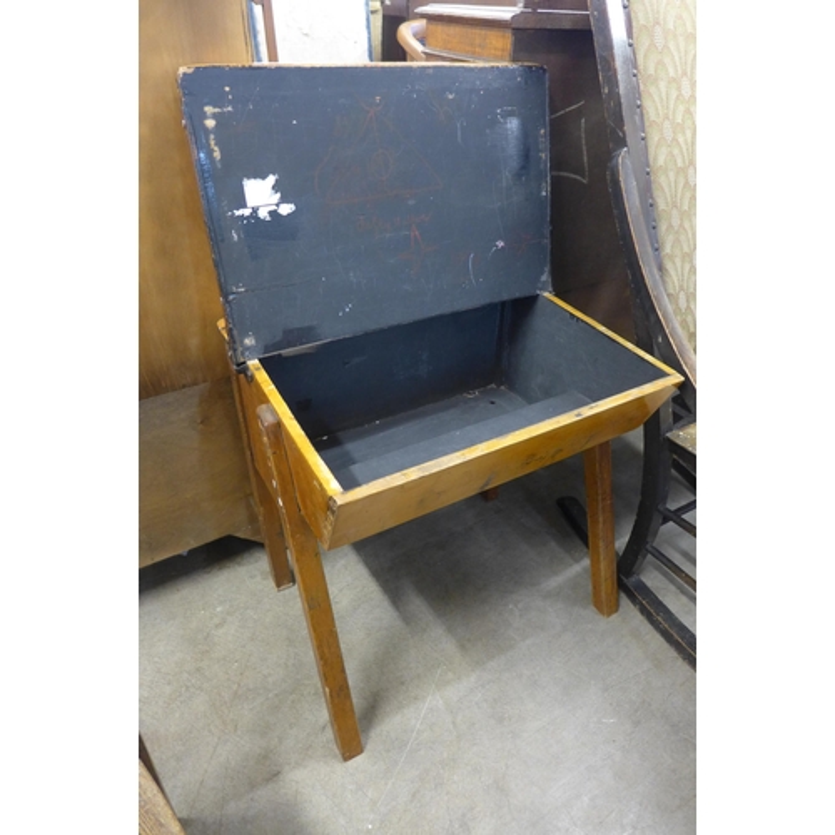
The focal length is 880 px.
For my lab report, what is the width of the desk leg at (314, 597)? Measure in metres. Digits only.
Answer: 0.04
The wooden desk frame at (414, 495) — how wide is it in reality? Measure in metres. Digits only.
Answer: 0.64
In the real world, how wide is the open desk lid at (366, 194)? Measure in metres. Digits only.
Answer: 0.53
Let me know the length of the desk leg at (314, 597). Measure in metres. Digits only.
Answer: 0.55
